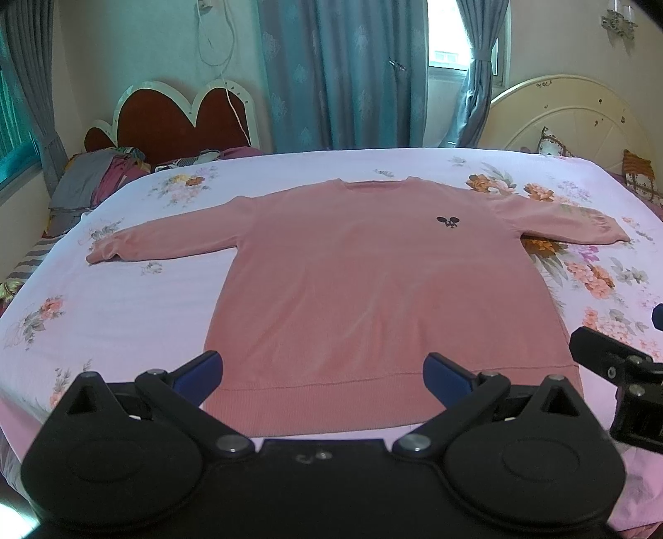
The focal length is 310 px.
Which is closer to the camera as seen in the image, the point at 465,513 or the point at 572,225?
the point at 465,513

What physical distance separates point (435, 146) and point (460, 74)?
47.3 cm

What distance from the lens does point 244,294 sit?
42.5cm

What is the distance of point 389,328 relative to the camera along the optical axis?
0.36 meters

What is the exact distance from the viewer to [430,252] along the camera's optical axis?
46.5 cm

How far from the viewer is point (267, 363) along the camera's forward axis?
340 mm

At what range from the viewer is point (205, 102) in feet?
4.78

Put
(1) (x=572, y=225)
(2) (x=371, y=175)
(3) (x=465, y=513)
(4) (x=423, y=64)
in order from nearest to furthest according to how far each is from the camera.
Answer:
(3) (x=465, y=513), (1) (x=572, y=225), (2) (x=371, y=175), (4) (x=423, y=64)

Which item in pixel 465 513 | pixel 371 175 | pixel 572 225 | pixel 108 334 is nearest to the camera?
pixel 465 513

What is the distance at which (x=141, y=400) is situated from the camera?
0.257 ft

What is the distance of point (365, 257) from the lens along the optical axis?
468 millimetres

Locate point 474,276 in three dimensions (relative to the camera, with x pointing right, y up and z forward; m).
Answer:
(0.217, 0.005, 0.417)

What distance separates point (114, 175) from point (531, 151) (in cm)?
242.9

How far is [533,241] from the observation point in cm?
48.2

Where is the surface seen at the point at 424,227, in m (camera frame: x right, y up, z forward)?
(0.172, 0.092, 0.517)

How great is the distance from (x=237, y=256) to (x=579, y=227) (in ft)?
2.32

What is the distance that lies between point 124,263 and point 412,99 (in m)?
1.47

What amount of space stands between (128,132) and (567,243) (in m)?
2.24

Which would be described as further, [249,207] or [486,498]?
[249,207]

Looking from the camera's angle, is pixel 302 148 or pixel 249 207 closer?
pixel 249 207

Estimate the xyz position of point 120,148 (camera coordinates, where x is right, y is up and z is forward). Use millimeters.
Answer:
(-1296, 831, 1501)

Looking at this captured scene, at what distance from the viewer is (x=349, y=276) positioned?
17.21 inches

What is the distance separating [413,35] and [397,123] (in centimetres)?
50.4
